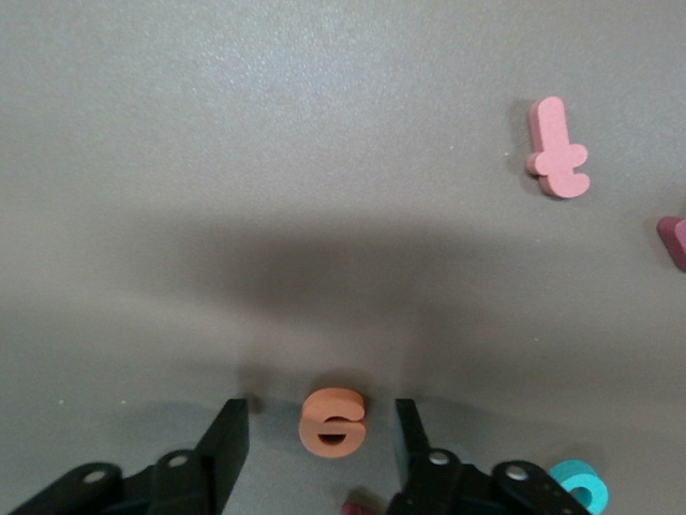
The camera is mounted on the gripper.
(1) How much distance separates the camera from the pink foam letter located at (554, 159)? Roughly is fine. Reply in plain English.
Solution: Estimated at 13 centimeters.
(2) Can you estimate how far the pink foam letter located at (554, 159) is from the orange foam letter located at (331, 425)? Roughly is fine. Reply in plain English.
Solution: It comes to 12 centimeters.
